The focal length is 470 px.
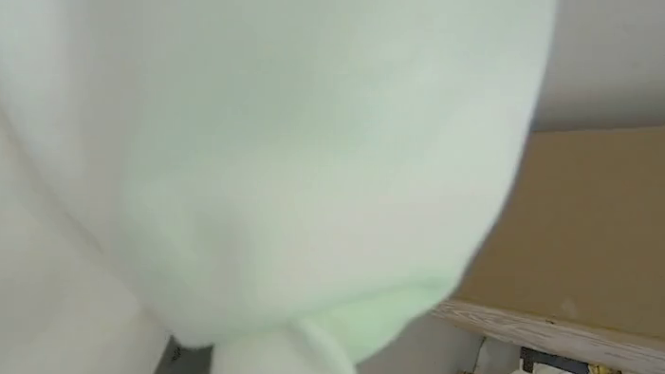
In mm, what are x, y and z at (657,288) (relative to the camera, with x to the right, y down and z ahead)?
(323, 103, 524)

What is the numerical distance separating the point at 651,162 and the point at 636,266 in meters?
0.121

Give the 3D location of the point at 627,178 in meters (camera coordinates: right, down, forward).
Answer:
(0.326, -0.007, 0.593)

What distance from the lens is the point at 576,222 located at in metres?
0.605

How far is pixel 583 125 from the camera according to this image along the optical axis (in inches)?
28.49

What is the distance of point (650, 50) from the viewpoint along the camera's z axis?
56.8 centimetres

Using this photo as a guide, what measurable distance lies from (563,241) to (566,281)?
0.161 ft

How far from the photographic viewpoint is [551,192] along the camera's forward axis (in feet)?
2.098

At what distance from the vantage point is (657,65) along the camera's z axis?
0.586 metres

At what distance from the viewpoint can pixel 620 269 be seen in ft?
1.817

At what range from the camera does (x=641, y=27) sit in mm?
543

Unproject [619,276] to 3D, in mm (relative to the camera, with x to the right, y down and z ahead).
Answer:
(301, 97, 550)

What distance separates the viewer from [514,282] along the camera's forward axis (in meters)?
0.618

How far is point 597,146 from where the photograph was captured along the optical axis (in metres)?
0.631
